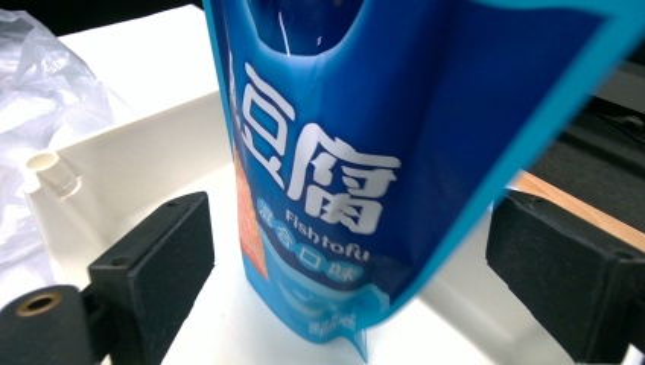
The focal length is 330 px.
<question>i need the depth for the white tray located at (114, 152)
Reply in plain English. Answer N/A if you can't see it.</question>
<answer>Along the camera's viewing axis, the white tray located at (114, 152) is 233 mm out.</answer>
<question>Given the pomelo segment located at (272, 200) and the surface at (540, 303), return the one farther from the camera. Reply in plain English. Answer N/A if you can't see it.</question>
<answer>N/A</answer>
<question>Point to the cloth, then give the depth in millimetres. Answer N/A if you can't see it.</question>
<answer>N/A</answer>
